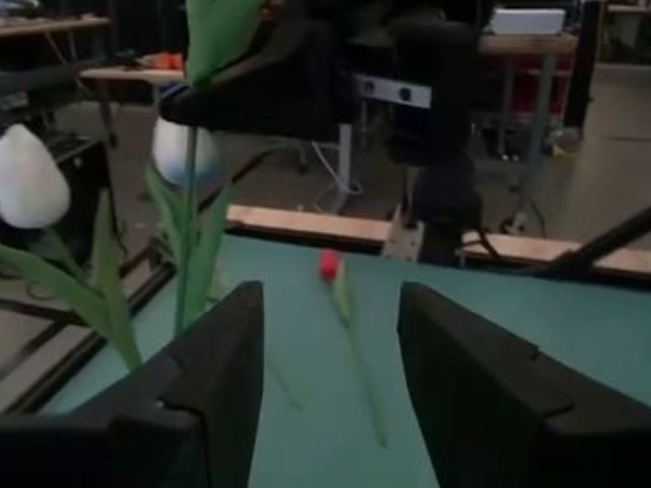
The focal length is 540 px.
I need the distance from the fingertips to the white tulip at 29,185. Give it in cm. Leave out the unit.
20.0
